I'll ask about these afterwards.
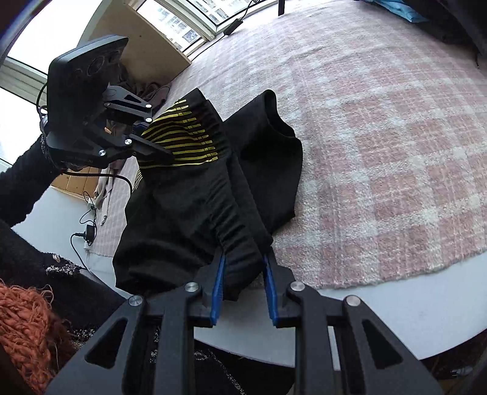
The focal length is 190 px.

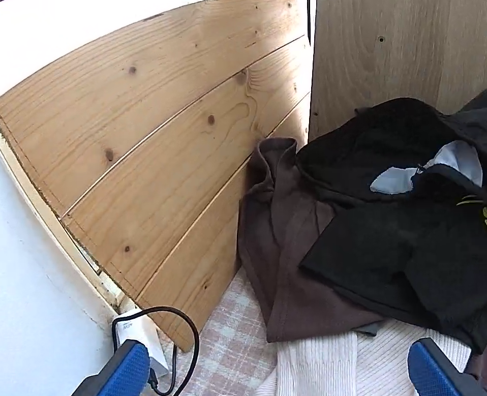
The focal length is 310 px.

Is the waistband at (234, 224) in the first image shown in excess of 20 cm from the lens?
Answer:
no
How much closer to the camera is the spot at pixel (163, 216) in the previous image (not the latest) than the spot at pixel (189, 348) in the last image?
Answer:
12.5 cm
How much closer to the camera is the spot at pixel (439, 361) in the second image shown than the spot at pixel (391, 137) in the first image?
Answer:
2.5 cm
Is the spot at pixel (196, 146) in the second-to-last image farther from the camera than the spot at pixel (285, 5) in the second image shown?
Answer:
no
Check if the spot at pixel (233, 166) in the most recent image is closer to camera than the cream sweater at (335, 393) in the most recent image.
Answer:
no
